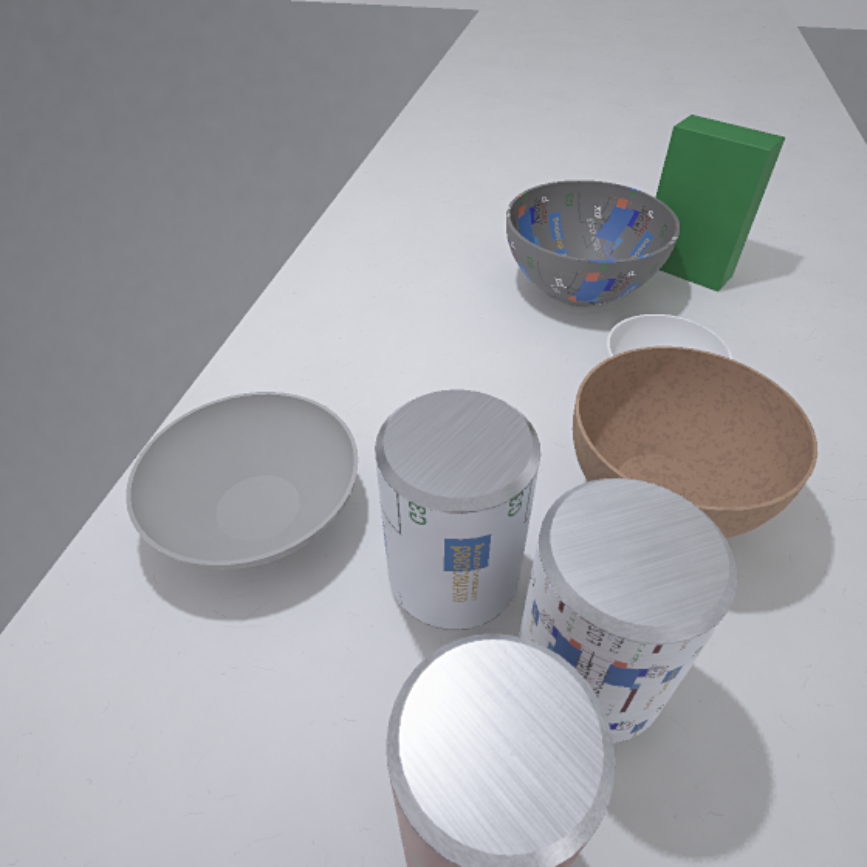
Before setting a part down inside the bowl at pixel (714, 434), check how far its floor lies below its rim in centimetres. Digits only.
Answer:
6.2
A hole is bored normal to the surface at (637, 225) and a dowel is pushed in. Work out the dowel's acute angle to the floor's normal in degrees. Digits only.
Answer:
68
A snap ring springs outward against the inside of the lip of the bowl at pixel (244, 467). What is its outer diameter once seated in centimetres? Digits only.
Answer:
12.5
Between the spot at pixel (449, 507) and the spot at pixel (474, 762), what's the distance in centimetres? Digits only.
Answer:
10.1
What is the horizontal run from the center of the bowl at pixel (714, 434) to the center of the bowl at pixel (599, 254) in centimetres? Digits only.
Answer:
23.2
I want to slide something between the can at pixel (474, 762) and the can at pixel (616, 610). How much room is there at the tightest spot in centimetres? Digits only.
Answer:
2.3
